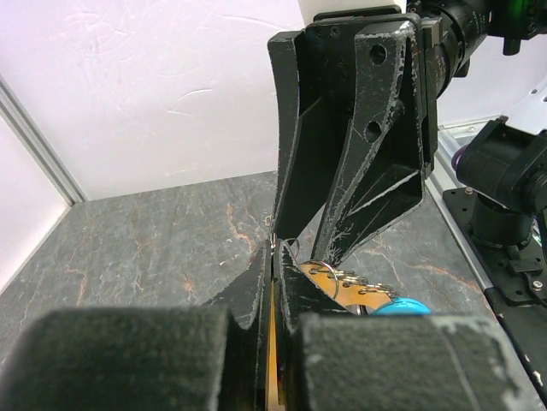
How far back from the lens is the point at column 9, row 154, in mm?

632mm

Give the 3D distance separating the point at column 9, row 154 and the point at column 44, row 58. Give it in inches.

7.7in

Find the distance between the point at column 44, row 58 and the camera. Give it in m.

0.589m

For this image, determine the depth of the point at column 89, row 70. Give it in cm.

60.2cm

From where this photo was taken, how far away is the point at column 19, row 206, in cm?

63.3cm

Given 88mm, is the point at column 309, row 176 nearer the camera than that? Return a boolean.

false

